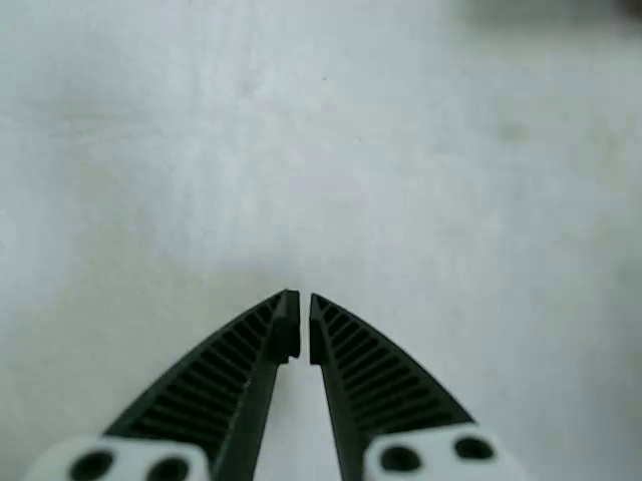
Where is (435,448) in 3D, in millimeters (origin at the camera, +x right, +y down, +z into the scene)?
(18, 33, 73)

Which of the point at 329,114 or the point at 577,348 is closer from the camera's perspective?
the point at 577,348

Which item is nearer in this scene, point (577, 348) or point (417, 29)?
point (577, 348)

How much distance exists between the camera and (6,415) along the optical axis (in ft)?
0.53

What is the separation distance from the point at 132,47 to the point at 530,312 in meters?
0.18

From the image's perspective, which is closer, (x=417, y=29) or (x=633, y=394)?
(x=633, y=394)

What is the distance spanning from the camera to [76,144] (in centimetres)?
18.1

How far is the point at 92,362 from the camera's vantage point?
6.35 inches

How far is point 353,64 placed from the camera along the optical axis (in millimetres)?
175

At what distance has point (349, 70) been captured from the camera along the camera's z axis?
0.574 feet

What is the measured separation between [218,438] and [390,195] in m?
0.10

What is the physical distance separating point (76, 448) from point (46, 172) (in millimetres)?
141

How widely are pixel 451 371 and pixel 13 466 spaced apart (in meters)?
0.15

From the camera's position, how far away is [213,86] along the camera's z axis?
18.0 centimetres

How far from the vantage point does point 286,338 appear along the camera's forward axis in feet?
0.41

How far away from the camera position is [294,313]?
0.437 ft

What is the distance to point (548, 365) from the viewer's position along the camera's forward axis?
0.478ft

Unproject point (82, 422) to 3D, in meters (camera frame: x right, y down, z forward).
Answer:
(-0.083, 0.063, 0.157)

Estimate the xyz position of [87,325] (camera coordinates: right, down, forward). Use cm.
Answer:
(-8.5, 3.1, 16.4)

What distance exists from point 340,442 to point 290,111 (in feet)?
0.41

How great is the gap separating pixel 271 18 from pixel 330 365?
14.5 centimetres
